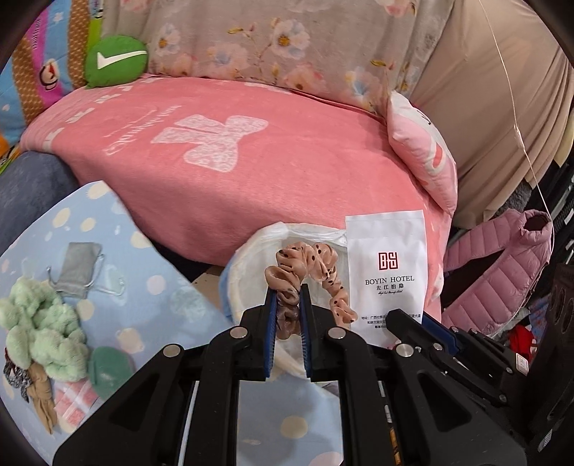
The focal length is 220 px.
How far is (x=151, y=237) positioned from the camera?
474mm

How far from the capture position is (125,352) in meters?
0.191

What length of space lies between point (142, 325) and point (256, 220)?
0.257 metres

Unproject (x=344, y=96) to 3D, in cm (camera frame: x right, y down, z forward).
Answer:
(23.7, -56.6, 77.5)

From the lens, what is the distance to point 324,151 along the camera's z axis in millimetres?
519

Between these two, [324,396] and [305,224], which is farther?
[305,224]

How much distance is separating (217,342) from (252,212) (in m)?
0.317

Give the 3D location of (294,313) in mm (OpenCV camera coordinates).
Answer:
(4, 45, 118)

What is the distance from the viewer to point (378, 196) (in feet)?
1.493

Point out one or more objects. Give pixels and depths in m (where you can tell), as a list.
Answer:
- pink jacket (502,273)
- beige tie (42,394)
- fluffy green scrunchie (43,322)
- grey pouch (78,264)
- white-lined bin (244,257): 0.310 m
- blue dotted cloth (142,273): 0.266 m

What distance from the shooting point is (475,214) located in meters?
0.788

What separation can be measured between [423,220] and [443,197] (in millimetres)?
625

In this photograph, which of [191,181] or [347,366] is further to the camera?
[191,181]

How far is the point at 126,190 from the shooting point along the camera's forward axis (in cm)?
38.7

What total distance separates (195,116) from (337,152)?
39.3 cm

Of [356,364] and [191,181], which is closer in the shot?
[356,364]

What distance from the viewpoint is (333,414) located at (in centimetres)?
20.9

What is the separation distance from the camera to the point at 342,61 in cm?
64.9
